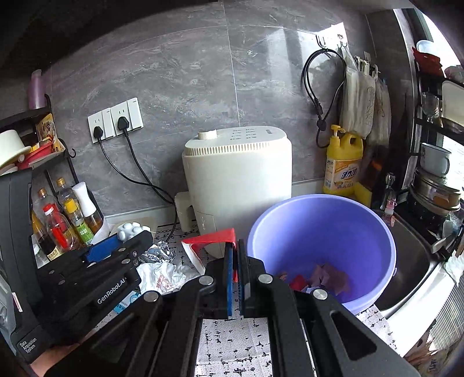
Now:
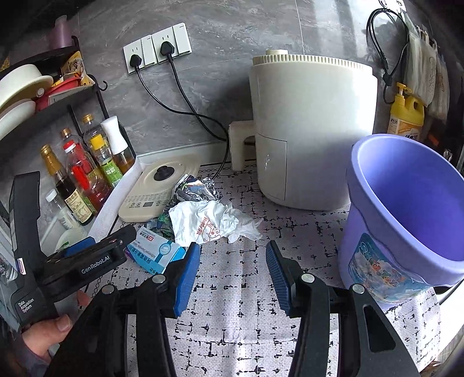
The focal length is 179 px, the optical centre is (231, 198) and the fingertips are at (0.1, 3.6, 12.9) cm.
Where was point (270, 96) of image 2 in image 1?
[198, 181]
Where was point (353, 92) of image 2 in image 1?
[265, 170]
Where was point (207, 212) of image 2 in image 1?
[162, 271]
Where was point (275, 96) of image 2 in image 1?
[202, 181]
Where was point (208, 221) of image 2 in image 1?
[163, 278]
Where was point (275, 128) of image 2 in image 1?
[205, 205]
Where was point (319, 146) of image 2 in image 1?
[240, 215]
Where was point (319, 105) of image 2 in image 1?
[236, 186]
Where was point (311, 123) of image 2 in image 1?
[232, 199]
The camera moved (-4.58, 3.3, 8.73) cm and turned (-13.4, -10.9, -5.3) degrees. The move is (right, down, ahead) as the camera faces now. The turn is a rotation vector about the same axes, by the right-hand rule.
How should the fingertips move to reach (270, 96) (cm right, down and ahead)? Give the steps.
Match in image 1: (198, 181)
Lens distortion: too large to triangulate
Depth ≈ 20.0 cm
Right of the camera ≈ 5.0 cm
Down from the camera ≈ -13.3 cm
From the fingertips = (right, down, depth) - fingertips = (5.0, -13.3, 20.0) - (0.1, 3.6, 12.9) = (4.9, -16.9, 7.1) cm
If I closed now, would that point be between the fingertips? no
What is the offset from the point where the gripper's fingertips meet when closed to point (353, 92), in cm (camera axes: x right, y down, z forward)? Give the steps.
Match in image 1: (265, 170)
Lens distortion: too large to triangulate
Depth ≈ 15.0 cm
Right of the camera ≈ 14.9 cm
Down from the camera ≈ -13.0 cm
From the fingertips = (right, down, depth) - fingertips = (14.9, -13.0, 15.0) - (0.1, 3.6, 12.9) = (14.8, -16.6, 2.1) cm
If I closed now, would that point be between the fingertips? no
